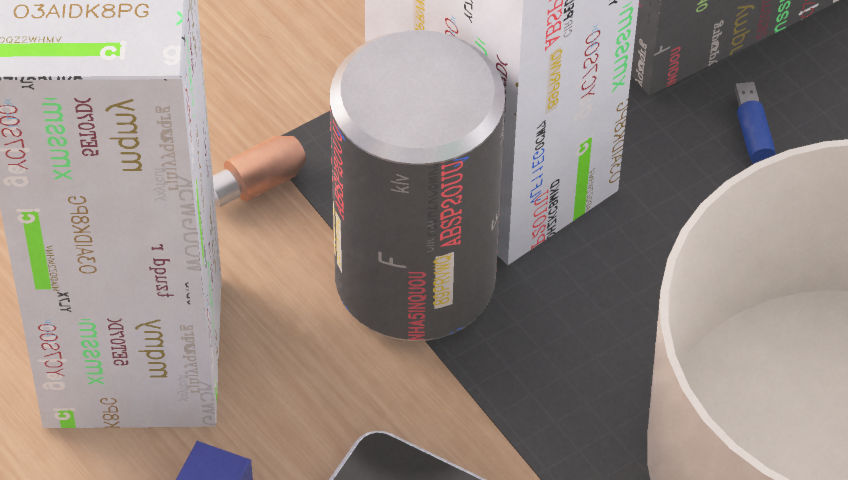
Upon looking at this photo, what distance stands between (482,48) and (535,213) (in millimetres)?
97

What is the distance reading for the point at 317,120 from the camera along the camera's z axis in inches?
44.48

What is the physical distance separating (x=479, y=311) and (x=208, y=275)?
0.124 m

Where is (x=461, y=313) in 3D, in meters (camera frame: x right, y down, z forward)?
(0.015, 0.029, 1.049)

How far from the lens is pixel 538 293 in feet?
3.526

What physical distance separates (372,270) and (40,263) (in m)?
0.142

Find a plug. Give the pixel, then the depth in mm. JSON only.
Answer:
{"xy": [258, 169], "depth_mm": 1090}

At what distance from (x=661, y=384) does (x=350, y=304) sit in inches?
5.99

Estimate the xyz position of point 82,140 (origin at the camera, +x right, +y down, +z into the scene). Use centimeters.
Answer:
(-11.6, -3.4, 89.2)

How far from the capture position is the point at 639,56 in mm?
1130

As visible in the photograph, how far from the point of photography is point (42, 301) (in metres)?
0.965

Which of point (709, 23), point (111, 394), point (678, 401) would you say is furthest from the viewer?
point (709, 23)

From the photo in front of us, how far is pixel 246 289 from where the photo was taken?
1076 mm

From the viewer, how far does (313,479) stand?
1.021 metres

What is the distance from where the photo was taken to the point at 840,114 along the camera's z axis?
1.134m

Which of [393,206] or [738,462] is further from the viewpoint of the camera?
[393,206]

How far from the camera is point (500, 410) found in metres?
1.040

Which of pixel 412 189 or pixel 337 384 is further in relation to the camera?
pixel 337 384
